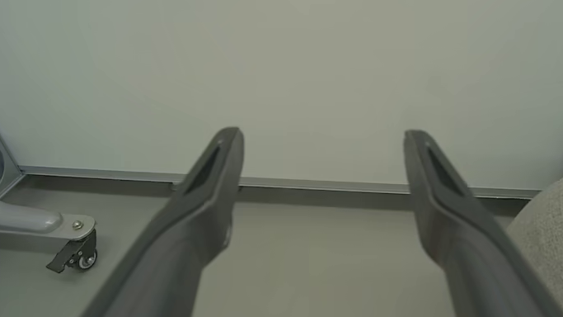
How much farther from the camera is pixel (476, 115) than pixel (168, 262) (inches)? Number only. 18
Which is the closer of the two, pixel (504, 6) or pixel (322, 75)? pixel (504, 6)
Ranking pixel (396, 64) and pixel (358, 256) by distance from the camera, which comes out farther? pixel (358, 256)
